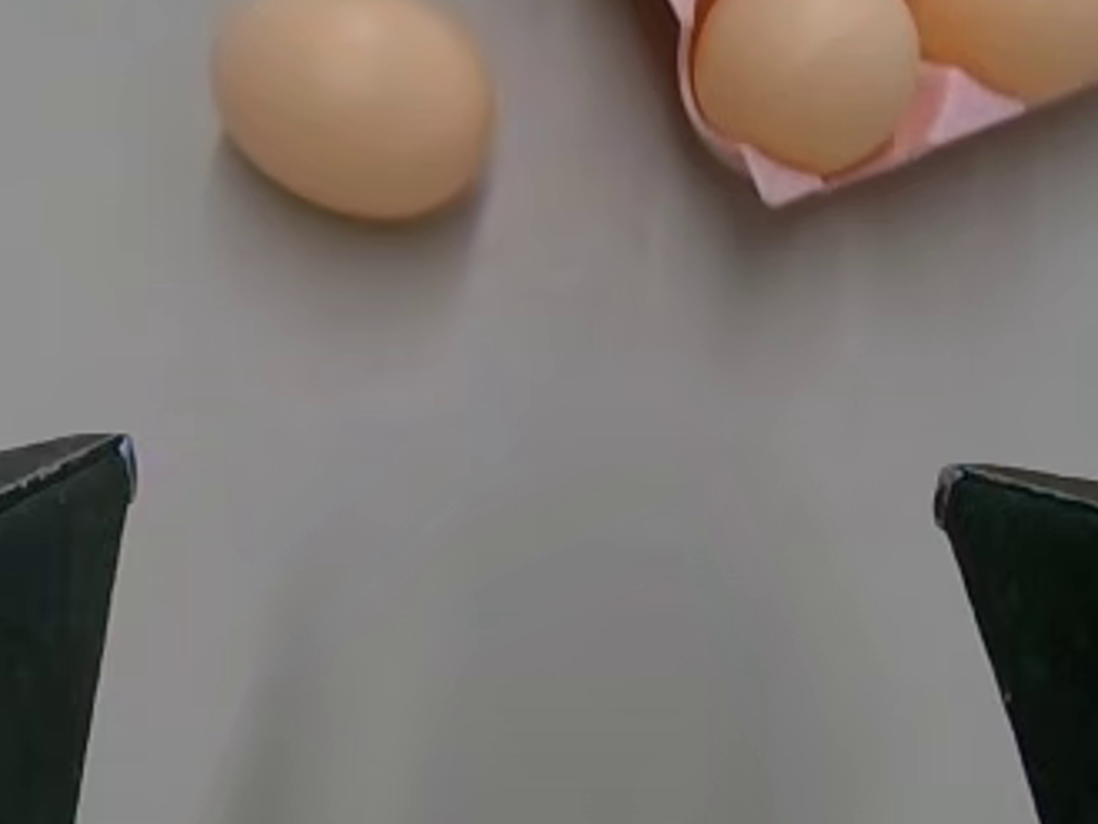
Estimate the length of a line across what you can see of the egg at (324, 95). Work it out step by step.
True size ~ 4.6 cm
Edge pixels: (215, 95), (492, 95)
Size in the image = 492 - 215 = 277 px
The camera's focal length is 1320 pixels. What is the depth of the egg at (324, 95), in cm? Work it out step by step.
Depth = focal length * true size / size in the image = 1320 * 4.6 / 277 = 21.9 cm
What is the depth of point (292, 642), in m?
0.209
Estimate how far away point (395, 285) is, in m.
0.230
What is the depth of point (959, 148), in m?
0.266
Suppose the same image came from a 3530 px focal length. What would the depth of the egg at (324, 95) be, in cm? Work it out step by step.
Depth = focal length * true size / size in the image = 3530 * 4.6 / 277 = 58.6 cm
